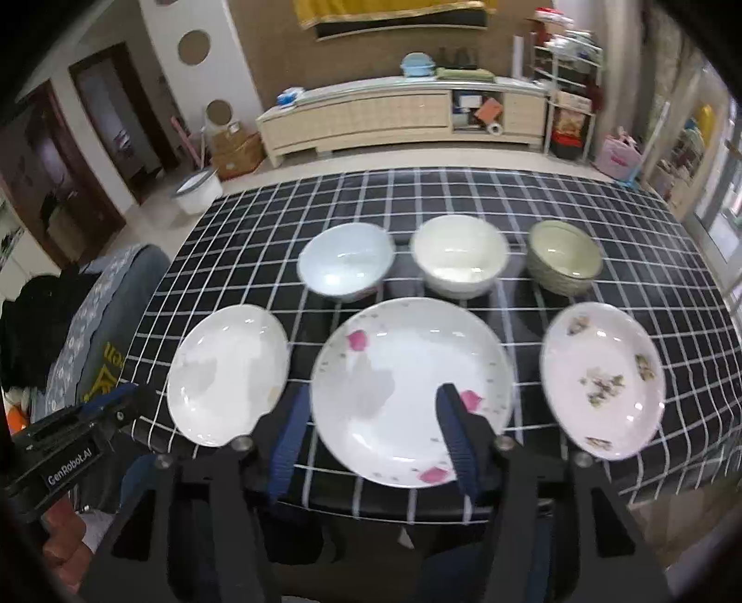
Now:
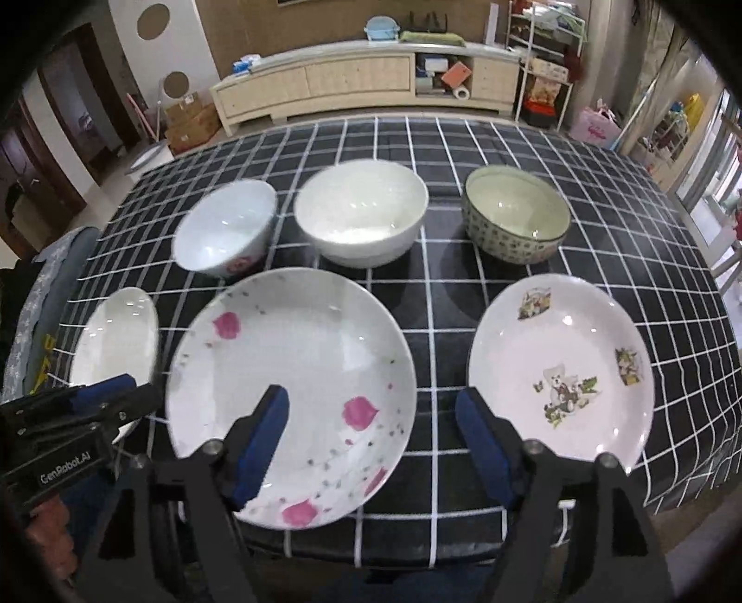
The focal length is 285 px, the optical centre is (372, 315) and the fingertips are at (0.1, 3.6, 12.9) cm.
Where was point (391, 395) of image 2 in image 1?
[492, 387]
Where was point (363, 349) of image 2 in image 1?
[469, 357]
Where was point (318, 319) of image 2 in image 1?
[433, 336]
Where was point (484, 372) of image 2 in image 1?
[549, 372]
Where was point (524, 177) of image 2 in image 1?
[568, 228]
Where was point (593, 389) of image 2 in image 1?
[620, 383]
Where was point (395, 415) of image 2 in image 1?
[496, 400]
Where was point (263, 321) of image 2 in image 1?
[387, 337]
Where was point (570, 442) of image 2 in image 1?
[606, 420]
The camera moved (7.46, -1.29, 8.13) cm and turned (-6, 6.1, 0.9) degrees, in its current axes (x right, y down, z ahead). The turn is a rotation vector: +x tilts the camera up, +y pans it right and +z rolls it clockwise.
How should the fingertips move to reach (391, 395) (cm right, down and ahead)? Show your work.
In image 1: (492, 387)
Lens distortion: too large to triangulate
Depth ≈ 18.0 cm
Right of the camera ≈ 1.3 cm
Down from the camera ≈ 5.2 cm
From the fingertips = (right, down, depth) − fingertips = (1.3, 5.2, 18.0) − (0.1, 3.6, 12.9) = (1.2, 1.6, 5.1) cm
Would the fingertips close on that exact spot? no
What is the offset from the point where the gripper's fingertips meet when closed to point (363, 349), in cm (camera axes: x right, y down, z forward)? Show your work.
In image 1: (469, 357)
Lens distortion: too large to triangulate
Depth ≈ 20.3 cm
Right of the camera = (x − centre x) × depth ÷ focal length = (363 − 372) × 20.3 ÷ 285 = -0.6 cm
Down from the camera = (y − centre y) × depth ÷ focal length = (349 − 315) × 20.3 ÷ 285 = 2.4 cm
From the fingertips = (right, down, depth) − fingertips = (-0.6, 2.4, 20.3) − (0.1, 3.6, 12.9) = (-0.7, -1.2, 7.4) cm
Would the fingertips close on that exact spot? no
